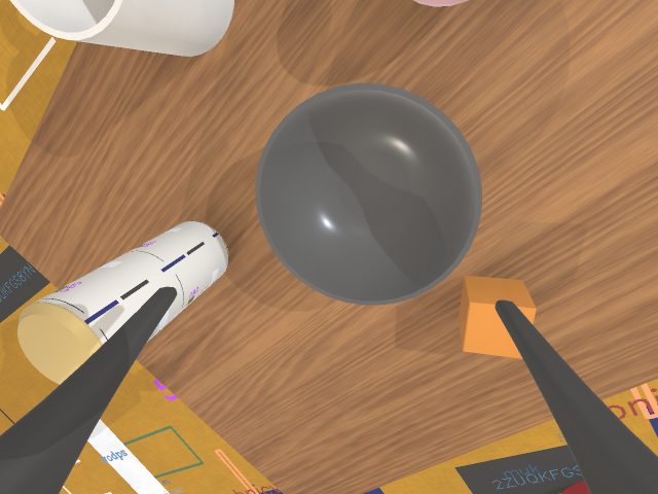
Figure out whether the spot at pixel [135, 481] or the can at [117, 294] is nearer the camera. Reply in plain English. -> Of the can at [117, 294] and the spot at pixel [135, 481], the camera is closer to the can at [117, 294].
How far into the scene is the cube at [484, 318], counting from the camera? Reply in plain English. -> The range from the camera to the cube at [484, 318] is 8.8 inches.
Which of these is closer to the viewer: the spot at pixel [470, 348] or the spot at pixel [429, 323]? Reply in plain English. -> Measured from the camera, the closer of the spot at pixel [470, 348] and the spot at pixel [429, 323] is the spot at pixel [470, 348].
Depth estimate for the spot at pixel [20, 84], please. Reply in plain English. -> From the viewpoint of this photo, the spot at pixel [20, 84] is 11.3 inches away.
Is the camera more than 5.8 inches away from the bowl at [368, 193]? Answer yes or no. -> yes
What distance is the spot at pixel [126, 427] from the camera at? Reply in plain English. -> From where the picture was taken, the spot at pixel [126, 427] is about 17.1 inches away.
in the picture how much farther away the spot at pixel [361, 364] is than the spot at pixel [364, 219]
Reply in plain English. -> The depth gap between the spot at pixel [364, 219] and the farther spot at pixel [361, 364] is 2.2 inches.
